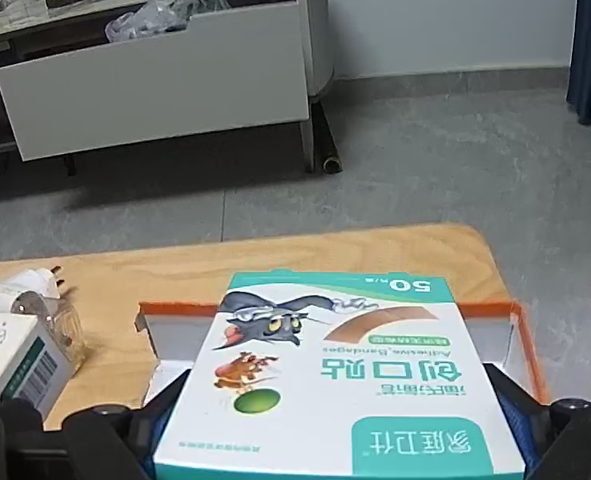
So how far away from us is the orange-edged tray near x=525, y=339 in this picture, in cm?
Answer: 31.6
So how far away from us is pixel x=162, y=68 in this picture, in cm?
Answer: 108.0
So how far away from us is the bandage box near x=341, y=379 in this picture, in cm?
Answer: 10.6
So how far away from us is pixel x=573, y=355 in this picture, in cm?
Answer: 84.8
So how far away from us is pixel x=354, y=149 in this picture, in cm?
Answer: 142.4
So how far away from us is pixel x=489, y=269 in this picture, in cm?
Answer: 44.0
